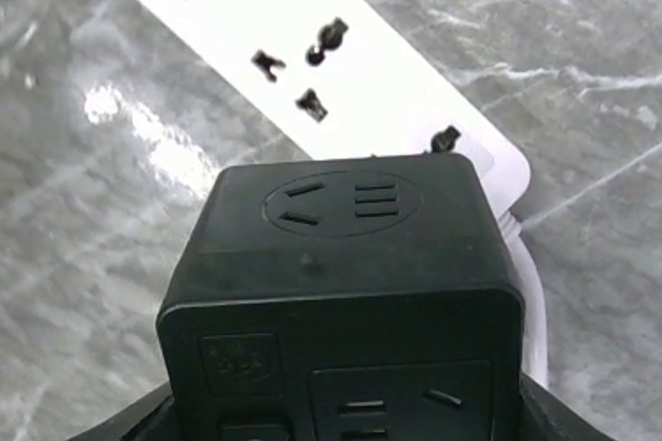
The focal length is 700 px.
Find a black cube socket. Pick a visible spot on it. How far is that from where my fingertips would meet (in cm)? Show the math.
Where the fingertips would meet: pixel (355, 382), depth ~ 14.9 cm
Black cube socket: pixel (341, 321), depth ~ 11.0 cm
Forward = object depth - fingertip depth = 11.0 - 14.9 = -3.9 cm
Right of the fingertips ~ -0.1 cm
Down from the fingertips ~ -1.4 cm
Total distance = sqrt(forward**2 + right**2 + down**2) = sqrt((-3.9)**2 + (-0.1)**2 + (-1.4)**2) = 4.1 cm
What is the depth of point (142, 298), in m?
0.287
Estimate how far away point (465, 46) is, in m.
0.248
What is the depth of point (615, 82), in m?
0.248
